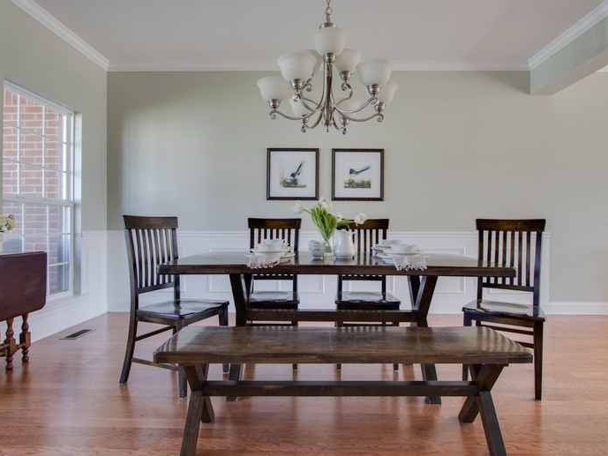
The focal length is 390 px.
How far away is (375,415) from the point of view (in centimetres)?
189

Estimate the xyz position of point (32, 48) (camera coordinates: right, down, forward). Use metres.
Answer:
(-2.12, -1.40, 3.12)

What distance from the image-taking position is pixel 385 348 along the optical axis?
4.98 ft

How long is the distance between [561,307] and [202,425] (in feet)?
12.5

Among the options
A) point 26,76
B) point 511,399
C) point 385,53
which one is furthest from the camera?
point 385,53

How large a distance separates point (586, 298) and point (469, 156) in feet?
6.28

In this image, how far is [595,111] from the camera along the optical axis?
3.96m

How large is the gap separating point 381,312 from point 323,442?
0.82 metres

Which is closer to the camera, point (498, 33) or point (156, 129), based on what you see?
point (498, 33)

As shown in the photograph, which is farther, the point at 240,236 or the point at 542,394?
the point at 240,236

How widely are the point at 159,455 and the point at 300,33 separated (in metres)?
3.27

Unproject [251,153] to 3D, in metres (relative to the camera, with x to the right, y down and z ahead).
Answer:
(-0.54, -0.77, 4.11)

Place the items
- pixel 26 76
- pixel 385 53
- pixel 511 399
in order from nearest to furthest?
pixel 511 399
pixel 26 76
pixel 385 53

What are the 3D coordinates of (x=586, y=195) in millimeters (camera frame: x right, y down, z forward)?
(2917, -338, 3979)

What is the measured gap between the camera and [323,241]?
228 centimetres

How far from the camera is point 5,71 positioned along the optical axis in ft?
9.41

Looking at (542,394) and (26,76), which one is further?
(26,76)

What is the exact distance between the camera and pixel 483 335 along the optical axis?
5.51ft

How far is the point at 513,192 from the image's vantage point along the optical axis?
4.01 meters

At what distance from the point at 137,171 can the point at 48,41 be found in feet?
4.36

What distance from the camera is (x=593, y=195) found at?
13.0 ft

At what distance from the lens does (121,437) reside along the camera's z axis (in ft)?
5.62

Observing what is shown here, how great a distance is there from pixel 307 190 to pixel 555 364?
8.42 ft
